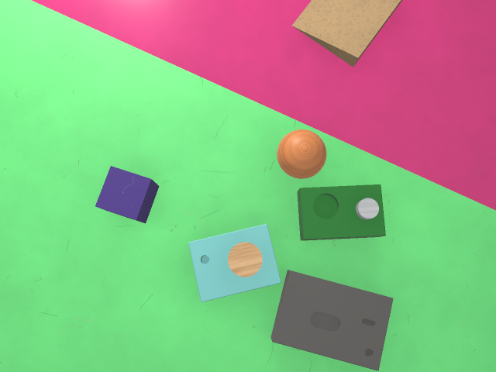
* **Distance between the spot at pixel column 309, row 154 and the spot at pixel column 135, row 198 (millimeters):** 137 millimetres
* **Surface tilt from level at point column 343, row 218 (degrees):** 0°
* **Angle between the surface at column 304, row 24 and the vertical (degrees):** 75°
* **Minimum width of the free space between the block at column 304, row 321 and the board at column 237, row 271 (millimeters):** 4 millimetres
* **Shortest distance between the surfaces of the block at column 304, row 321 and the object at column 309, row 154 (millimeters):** 73 millimetres
